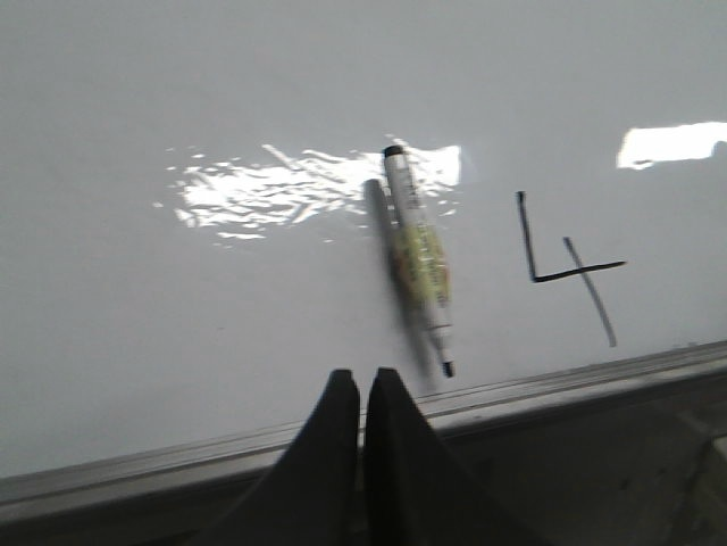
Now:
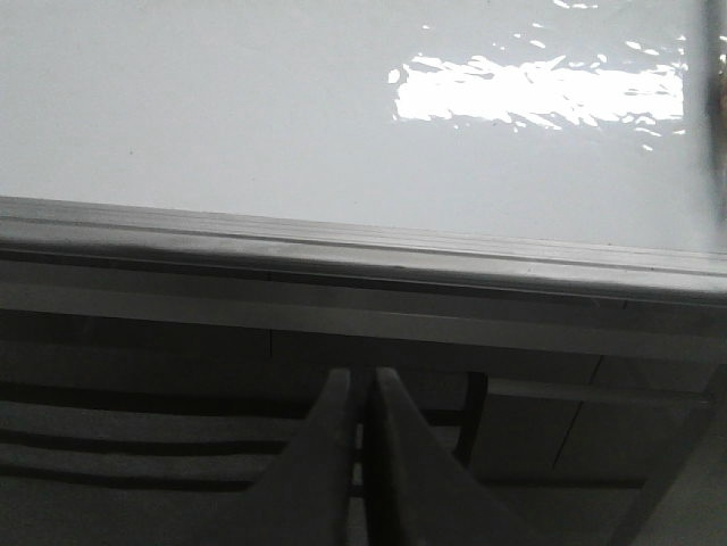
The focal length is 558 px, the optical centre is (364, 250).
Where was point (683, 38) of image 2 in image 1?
[363, 224]
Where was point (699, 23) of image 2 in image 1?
[372, 210]
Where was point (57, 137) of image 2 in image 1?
out of view
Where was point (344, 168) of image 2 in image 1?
[75, 406]
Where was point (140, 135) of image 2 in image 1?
out of view
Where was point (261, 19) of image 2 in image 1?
out of view
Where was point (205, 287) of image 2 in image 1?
out of view
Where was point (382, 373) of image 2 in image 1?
on the gripper
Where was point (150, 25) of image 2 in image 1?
out of view
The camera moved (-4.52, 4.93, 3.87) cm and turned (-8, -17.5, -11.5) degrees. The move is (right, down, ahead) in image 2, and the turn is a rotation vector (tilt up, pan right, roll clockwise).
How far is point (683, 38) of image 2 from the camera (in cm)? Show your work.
Same point in image 1: (363, 224)
Lens distortion: small
With the camera's turn undone = (363, 224) rotated by (8, 17.5, 11.5) degrees = (553, 160)
Parallax in x = 553 − 683 = -130 px
Pixels from centre = 553 − 364 = 189 px
Depth = (focal length × move right − pixels from centre × move ahead) / parallax = (558 × (-4.52) − 189 × 3.87) / (-130) = (-2522.16 − 731.43) / (-130) = -3253.59 / (-130) = 25.0 cm
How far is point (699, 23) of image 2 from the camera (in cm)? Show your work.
Same point in image 1: (372, 210)
Lens distortion: small
With the camera's turn undone = (372, 210) rotated by (8, 17.5, 11.5) degrees = (567, 146)
Parallax in x = 567 − 699 = -132 px
Pixels from centre = 567 − 364 = 203 px
Depth = (focal length × move right − pixels from centre × move ahead) / parallax = (558 × (-4.52) − 203 × 3.87) / (-132) = (-2522.16 − 785.61) / (-132) = -3307.77 / (-132) = 25.1 cm
